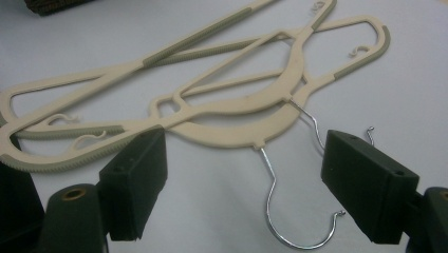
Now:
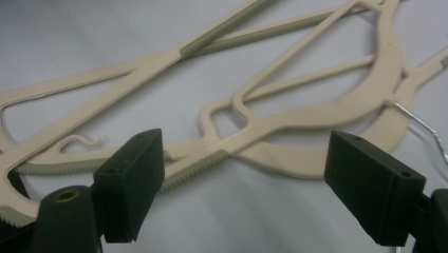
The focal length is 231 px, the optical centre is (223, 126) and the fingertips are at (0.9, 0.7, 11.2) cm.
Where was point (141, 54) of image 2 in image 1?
[115, 63]
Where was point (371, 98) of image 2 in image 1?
[272, 96]
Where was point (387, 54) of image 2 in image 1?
[292, 67]
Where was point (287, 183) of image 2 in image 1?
[202, 150]
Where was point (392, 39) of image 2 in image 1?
[299, 57]
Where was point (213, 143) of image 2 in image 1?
[154, 121]
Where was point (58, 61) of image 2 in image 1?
[55, 66]
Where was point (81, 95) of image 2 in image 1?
[69, 89]
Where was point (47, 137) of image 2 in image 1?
[39, 114]
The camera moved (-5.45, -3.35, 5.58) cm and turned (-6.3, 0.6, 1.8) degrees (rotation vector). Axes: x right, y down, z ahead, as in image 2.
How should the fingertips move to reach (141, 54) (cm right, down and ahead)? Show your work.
Same point in image 1: (115, 63)
Lens distortion: small
With the camera's turn undone = (115, 63) rotated by (6.3, -0.6, -1.8) degrees = (106, 38)
Parallax in x = 106 − 141 = -35 px
Pixels from centre = 106 − 223 = -117 px
Depth = (focal length × move right − pixels from centre × move ahead) ÷ parallax = (231 × (-5.45) − (-117) × 5.58) ÷ (-35) = (-1258.95 − (-652.86)) ÷ (-35) = -606.09 ÷ (-35) = 17.3 cm
Right of the camera = (x − centre x) × depth ÷ focal length = (141 − 223) × 17.3 ÷ 231 = -6.1 cm
Down from the camera = (y − centre y) × depth ÷ focal length = (54 − 126) × 17.3 ÷ 231 = -5.4 cm
Offset = (right, down, depth) − fingertips = (-6.1, -5.4, 17.3) − (0.9, 0.7, 11.2) = (-7.0, -6.1, 6.1) cm
Is that point where the fingertips would close? no
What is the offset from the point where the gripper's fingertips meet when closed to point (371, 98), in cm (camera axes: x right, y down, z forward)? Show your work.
Same point in image 1: (272, 96)
Lens distortion: small
With the camera's turn undone = (272, 96) rotated by (6.3, -0.6, -1.8) degrees = (269, 68)
Parallax in x = 269 − 371 = -102 px
Pixels from centre = 269 − 223 = 46 px
Depth = (focal length × move right − pixels from centre × move ahead) ÷ parallax = (231 × (-5.45) − 46 × 5.58) ÷ (-102) = (-1258.95 − 256.68) ÷ (-102) = -1515.63 ÷ (-102) = 14.9 cm
Right of the camera = (x − centre x) × depth ÷ focal length = (371 − 223) × 14.9 ÷ 231 = 9.5 cm
Down from the camera = (y − centre y) × depth ÷ focal length = (98 − 126) × 14.9 ÷ 231 = -1.8 cm
Offset = (right, down, depth) − fingertips = (9.5, -1.8, 14.9) − (0.9, 0.7, 11.2) = (8.6, -2.5, 3.7) cm
Is that point where the fingertips would close? no
